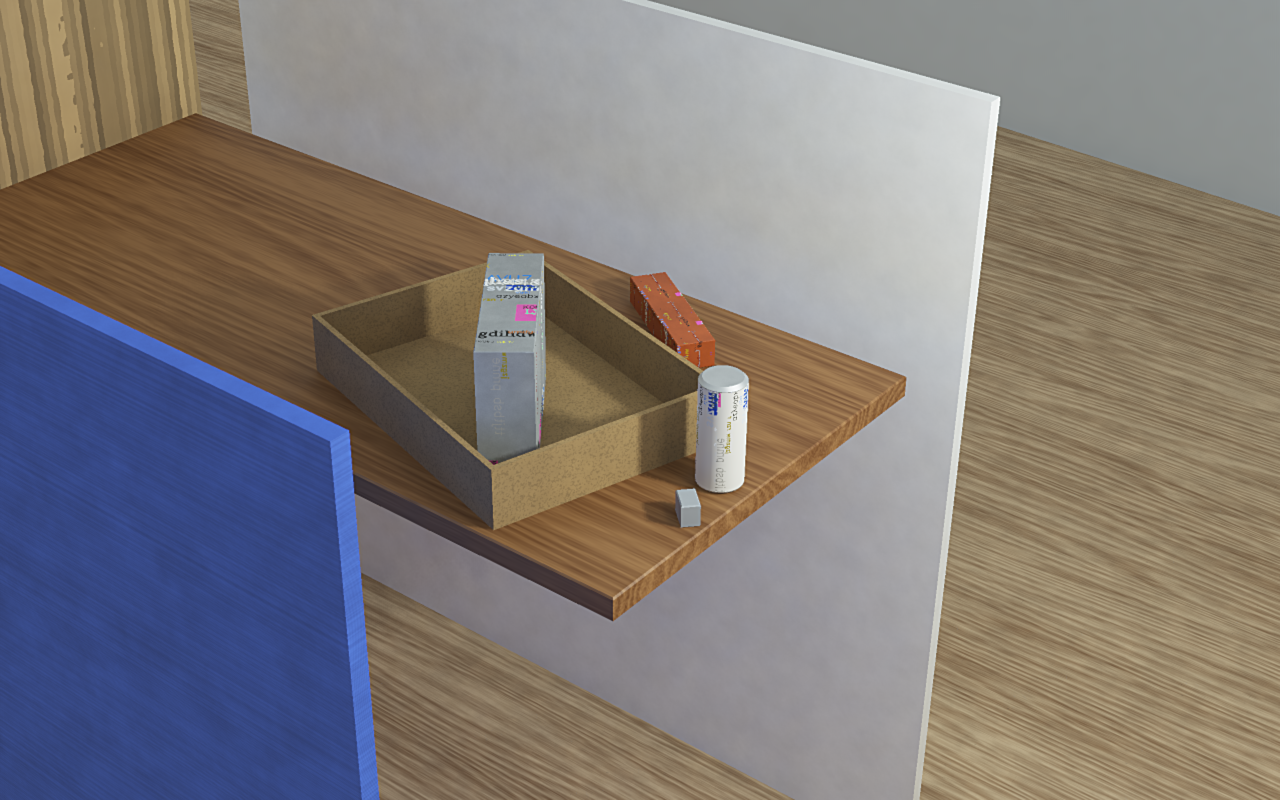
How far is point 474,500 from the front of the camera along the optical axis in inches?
79.01

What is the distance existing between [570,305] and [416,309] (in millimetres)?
186

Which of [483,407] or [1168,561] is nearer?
[483,407]

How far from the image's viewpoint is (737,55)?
93.93 inches

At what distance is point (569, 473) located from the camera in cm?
201.9

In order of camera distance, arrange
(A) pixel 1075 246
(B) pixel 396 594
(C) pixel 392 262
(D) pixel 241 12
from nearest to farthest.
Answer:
(C) pixel 392 262
(D) pixel 241 12
(B) pixel 396 594
(A) pixel 1075 246

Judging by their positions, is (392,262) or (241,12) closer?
(392,262)

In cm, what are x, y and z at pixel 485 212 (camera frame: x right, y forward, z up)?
(-22.7, 279.6, 27.5)

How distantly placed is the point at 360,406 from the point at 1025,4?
3214mm

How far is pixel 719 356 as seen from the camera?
2.31m

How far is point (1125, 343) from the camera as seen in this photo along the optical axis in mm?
4123

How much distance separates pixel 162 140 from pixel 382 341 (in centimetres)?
74.5

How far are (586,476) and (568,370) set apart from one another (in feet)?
0.85

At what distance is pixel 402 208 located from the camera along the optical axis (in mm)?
2648

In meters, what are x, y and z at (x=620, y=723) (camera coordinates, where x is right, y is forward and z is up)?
(-0.031, 3.049, -0.518)

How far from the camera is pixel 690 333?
2.28 meters

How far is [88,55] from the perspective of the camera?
2733 mm
